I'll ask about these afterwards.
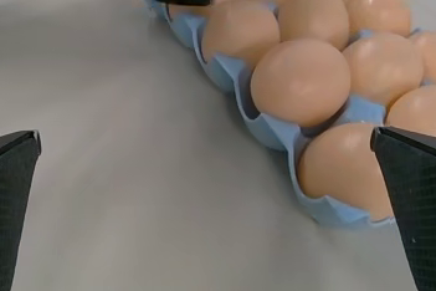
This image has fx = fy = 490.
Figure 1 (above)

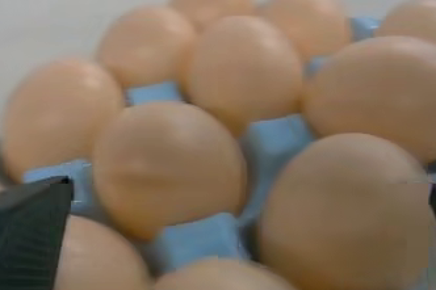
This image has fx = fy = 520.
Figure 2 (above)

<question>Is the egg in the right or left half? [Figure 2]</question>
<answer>left</answer>
